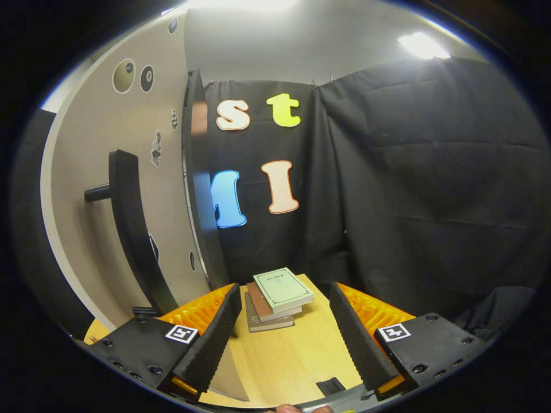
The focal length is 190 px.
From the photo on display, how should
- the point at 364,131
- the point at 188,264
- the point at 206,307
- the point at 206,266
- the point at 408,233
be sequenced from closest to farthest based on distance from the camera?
the point at 206,307 → the point at 188,264 → the point at 206,266 → the point at 408,233 → the point at 364,131

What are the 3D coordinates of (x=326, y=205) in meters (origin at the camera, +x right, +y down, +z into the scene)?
(0.284, -0.010, 0.999)

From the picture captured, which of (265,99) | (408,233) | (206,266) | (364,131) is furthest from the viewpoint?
(265,99)

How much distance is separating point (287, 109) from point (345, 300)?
1169 mm

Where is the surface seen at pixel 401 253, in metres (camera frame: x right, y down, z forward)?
(0.598, 0.254, 0.699)

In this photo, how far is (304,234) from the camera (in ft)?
3.402

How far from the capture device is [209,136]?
83.9 centimetres

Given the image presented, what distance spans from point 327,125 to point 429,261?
40.21 inches

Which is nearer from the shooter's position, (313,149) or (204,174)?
(204,174)

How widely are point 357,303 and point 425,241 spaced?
2.613 ft

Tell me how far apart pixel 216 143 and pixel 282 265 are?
0.846 m

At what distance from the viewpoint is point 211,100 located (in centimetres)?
82.3

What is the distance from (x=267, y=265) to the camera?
0.987 m

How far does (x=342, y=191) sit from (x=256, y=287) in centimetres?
71.7

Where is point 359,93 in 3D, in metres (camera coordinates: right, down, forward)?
(0.457, -0.732, 0.769)

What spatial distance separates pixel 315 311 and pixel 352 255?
1.472ft

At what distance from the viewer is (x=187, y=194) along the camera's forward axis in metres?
0.371

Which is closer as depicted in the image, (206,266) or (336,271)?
(206,266)

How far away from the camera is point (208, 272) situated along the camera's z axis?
1.334 ft

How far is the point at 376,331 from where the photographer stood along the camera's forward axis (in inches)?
2.35

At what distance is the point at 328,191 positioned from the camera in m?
0.997

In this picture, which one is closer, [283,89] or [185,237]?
[185,237]

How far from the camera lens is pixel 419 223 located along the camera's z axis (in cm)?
62.5
